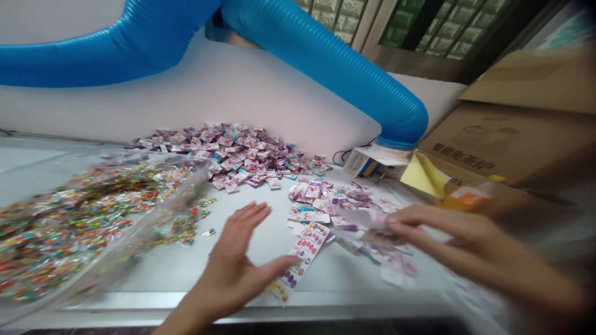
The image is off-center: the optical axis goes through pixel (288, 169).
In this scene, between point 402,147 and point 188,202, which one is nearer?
point 188,202

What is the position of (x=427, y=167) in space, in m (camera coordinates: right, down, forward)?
(0.590, -0.010, 0.630)

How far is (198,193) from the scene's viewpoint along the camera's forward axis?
0.49 meters

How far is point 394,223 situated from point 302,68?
606mm

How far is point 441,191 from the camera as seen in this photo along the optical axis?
59.5cm

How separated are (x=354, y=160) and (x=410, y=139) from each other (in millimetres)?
262

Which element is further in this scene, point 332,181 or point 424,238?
point 332,181

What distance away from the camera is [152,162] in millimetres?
539

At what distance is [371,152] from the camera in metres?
0.66

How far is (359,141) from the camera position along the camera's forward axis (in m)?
0.79

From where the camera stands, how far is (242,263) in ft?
0.53

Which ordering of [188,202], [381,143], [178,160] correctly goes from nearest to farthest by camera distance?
[188,202], [178,160], [381,143]

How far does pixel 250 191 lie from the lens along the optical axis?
0.56m

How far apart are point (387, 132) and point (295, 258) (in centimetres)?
64.4

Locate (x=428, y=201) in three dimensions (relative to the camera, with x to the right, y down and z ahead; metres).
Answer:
(0.619, 0.186, 0.657)

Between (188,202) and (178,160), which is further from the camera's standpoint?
(178,160)

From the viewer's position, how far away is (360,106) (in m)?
0.54

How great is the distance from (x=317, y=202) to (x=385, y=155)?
406mm

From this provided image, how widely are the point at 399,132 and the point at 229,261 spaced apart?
69.6cm

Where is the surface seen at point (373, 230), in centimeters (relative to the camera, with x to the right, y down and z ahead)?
(9.9, 9.6, 17.5)

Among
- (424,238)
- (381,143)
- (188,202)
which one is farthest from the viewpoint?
(381,143)

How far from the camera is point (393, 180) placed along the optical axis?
2.554ft

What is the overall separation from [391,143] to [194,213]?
770mm
